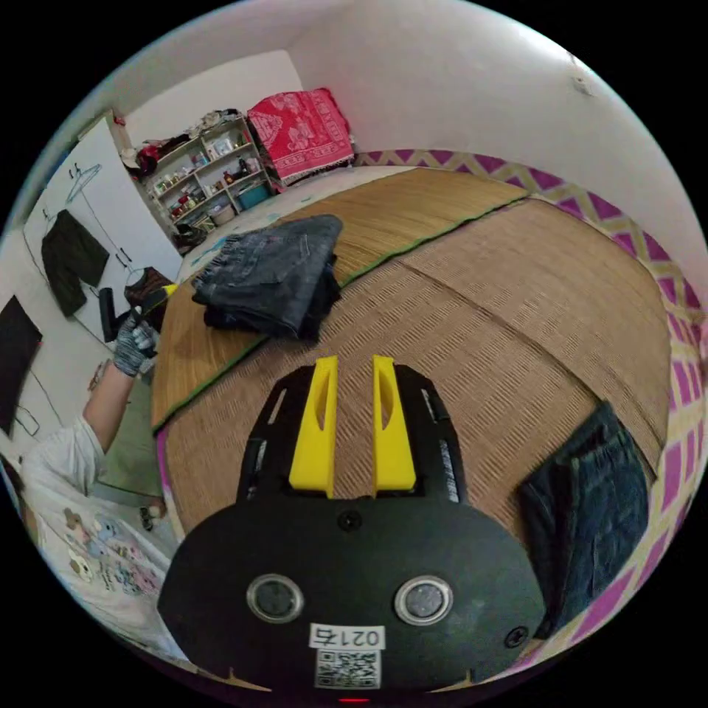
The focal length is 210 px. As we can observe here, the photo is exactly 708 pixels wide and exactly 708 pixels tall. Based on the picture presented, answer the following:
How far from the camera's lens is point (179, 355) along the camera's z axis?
1.824 feet

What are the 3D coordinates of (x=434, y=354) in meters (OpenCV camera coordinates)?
(0.148, -0.009, 0.377)

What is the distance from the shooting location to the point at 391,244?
61.1 cm

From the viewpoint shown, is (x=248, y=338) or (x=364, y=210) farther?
(x=364, y=210)

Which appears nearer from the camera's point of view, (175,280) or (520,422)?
(520,422)

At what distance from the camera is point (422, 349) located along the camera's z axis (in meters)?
0.388

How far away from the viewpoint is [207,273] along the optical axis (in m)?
0.440

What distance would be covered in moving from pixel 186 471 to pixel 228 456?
0.148 metres

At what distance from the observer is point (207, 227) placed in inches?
74.05

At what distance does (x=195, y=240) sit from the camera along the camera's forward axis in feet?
5.123

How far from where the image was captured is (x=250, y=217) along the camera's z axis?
160.3cm

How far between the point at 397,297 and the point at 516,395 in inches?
13.09

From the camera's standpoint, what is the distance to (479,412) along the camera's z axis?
300 mm

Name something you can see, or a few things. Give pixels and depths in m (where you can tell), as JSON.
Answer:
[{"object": "woven straw mat", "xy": [471, 294], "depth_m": 0.438}, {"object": "folded dark blue jeans", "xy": [589, 487]}]

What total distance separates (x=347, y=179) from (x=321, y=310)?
1.838 meters

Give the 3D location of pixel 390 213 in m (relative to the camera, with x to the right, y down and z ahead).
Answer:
(0.148, -0.632, 0.770)

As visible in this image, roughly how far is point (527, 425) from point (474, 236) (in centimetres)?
62.9

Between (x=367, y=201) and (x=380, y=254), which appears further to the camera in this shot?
(x=367, y=201)
